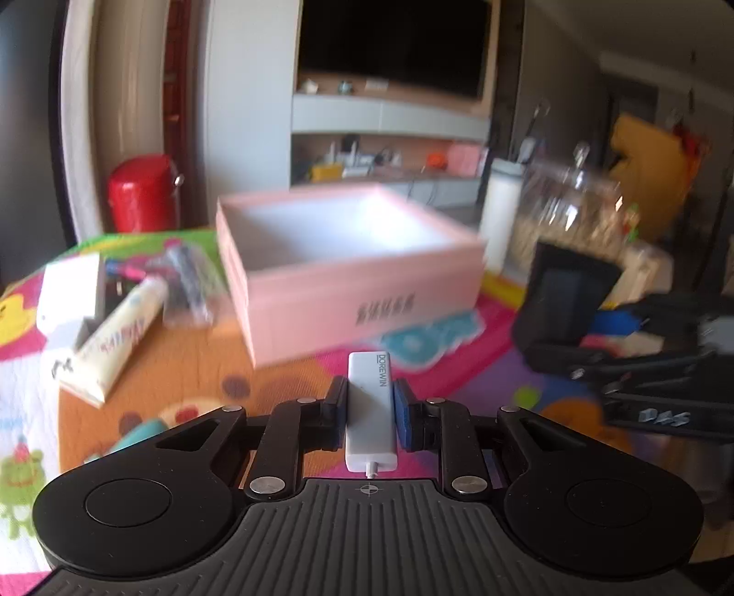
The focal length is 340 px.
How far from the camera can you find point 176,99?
1.35 metres

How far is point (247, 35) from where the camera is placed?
1.17m

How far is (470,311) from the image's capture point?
0.31 meters

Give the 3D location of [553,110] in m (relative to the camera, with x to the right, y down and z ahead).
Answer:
(2.090, -2.155, 3.010)

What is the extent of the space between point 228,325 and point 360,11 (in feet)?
6.88

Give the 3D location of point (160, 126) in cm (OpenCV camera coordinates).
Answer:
(-86.0, -72.8, 109.2)

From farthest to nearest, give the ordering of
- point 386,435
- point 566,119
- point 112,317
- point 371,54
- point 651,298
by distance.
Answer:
point 566,119, point 371,54, point 112,317, point 651,298, point 386,435

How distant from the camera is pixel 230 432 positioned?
76 mm

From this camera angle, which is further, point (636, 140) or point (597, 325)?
point (636, 140)

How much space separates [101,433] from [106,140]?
4.420ft

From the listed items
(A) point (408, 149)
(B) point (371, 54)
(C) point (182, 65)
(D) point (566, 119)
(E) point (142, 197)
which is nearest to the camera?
(E) point (142, 197)

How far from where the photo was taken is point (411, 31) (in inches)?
68.02

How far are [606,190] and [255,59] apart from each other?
5.079 ft

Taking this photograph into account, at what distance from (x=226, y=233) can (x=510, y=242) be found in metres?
0.58

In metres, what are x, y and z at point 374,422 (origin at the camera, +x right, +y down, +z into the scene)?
(0.002, 0.043, 0.117)

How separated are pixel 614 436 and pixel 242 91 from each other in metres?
1.75

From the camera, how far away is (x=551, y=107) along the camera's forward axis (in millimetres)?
2947

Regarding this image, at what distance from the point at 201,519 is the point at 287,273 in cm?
16.7

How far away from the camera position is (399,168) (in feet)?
7.79

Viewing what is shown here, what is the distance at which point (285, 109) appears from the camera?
1.49 metres

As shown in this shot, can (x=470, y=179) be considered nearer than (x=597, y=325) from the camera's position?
No

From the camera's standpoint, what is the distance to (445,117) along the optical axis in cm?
218.5

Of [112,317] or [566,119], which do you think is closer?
[112,317]
